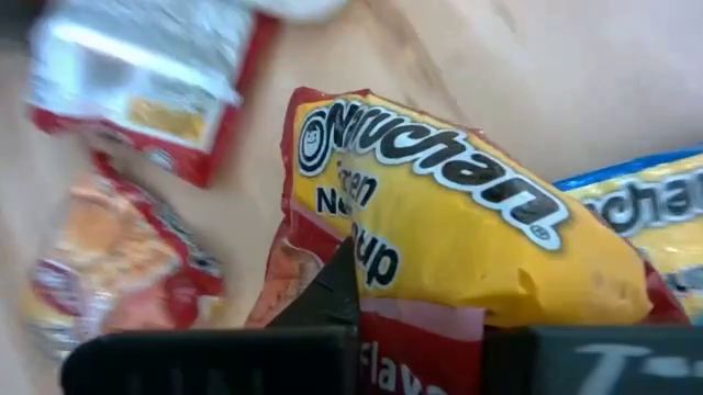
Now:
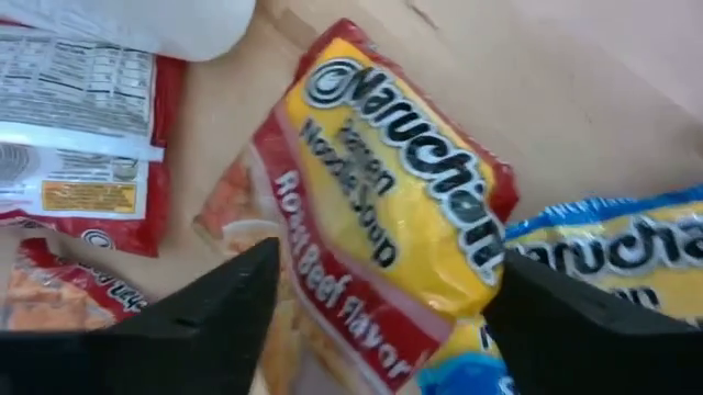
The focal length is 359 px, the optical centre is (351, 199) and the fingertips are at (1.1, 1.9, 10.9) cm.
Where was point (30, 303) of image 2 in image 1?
[88, 203]
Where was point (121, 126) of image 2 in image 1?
[209, 61]
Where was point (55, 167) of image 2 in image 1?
[145, 86]
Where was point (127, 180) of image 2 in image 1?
[200, 112]
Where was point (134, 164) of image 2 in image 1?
[210, 98]
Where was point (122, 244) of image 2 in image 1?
[180, 169]
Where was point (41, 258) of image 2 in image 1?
[106, 168]
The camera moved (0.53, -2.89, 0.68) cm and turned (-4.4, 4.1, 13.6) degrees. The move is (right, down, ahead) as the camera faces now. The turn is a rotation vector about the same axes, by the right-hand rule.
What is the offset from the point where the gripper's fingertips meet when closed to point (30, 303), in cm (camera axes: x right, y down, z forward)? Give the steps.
Same point in image 1: (88, 203)
Lens distortion: small
Without the rotation = (88, 203) rotated by (4.4, -4.1, -13.6) degrees = (54, 243)
Parallax in y = 243 - 303 = -60 px
Pixels from centre = 243 - 199 = 44 px
Depth = (focal length × move down - pixels from centre × move ahead) / parallax = (359 × (-2.89) - 44 × 0.68) / (-60) = (-1037.51 - 29.92) / (-60) = -1067.43 / (-60) = 17.8 cm
Right of the camera ≈ -16.1 cm
Down from the camera ≈ 5.2 cm
From the fingertips = (right, down, depth) - fingertips = (-16.1, 5.2, 17.8) - (1.1, 1.9, 10.9) = (-17.2, 3.3, 6.9) cm
Between the fingers? no
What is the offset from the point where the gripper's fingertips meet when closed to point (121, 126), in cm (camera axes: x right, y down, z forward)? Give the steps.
Same point in image 1: (209, 61)
Lens distortion: small
Without the rotation = (209, 61) rotated by (4.4, -4.1, -13.6) degrees = (139, 67)
Parallax in y = 67 - 126 = -59 px
Pixels from centre = 67 - 199 = -132 px
Depth = (focal length × move down - pixels from centre × move ahead) / parallax = (359 × (-2.89) - (-132) × 0.68) / (-59) = (-1037.51 - (-89.76)) / (-59) = -947.75 / (-59) = 16.1 cm
Right of the camera = (x - centre x) × depth / focal length = (121 - 351) × 16.1 / 359 = -10.3 cm
Down from the camera = (y - centre y) × depth / focal length = (126 - 199) × 16.1 / 359 = -3.3 cm
From the fingertips = (right, down, depth) - fingertips = (-10.3, -3.3, 16.1) - (1.1, 1.9, 10.9) = (-11.4, -5.2, 5.2) cm
Between the fingers? no
